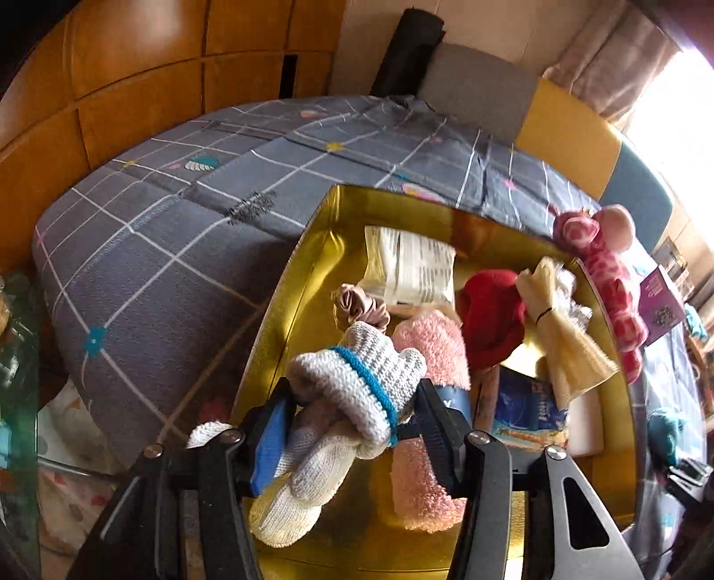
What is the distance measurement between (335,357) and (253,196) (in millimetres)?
247

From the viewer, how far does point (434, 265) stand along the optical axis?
0.204m

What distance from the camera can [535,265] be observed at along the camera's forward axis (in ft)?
0.801

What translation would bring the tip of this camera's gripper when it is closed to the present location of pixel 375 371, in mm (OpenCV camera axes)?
(8, -11, -25)

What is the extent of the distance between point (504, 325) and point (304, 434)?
15.3 cm

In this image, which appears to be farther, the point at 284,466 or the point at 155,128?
the point at 155,128

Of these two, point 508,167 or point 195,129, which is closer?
point 195,129

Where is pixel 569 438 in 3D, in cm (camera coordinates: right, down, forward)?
(15.1, 9.0, 13.3)

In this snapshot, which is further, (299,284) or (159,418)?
(299,284)

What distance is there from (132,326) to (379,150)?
0.433m

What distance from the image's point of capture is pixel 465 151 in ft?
1.546

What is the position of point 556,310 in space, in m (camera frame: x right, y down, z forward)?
(0.134, 0.000, 0.147)

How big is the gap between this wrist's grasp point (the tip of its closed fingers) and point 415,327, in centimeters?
5.1

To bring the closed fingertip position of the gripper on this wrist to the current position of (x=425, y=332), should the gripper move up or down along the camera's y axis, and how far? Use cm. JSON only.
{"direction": "up", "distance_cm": 2.3}

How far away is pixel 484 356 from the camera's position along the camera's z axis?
172 mm

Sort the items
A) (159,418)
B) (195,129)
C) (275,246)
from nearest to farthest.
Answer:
(159,418) → (275,246) → (195,129)

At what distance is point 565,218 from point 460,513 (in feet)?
1.342

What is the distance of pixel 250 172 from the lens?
0.304 meters

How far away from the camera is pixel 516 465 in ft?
0.213

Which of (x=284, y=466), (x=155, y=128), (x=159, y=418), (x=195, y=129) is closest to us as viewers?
(x=284, y=466)

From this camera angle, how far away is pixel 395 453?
0.125 m

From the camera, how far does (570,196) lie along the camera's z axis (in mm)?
530

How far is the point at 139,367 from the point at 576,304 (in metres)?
0.367

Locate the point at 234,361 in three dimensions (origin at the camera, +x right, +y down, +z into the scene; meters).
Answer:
(-0.079, 0.033, 0.166)

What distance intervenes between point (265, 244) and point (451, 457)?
22.2 centimetres

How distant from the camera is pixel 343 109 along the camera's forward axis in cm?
54.2

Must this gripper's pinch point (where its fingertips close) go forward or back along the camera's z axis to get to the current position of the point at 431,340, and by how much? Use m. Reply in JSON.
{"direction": "forward", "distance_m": 0.022}
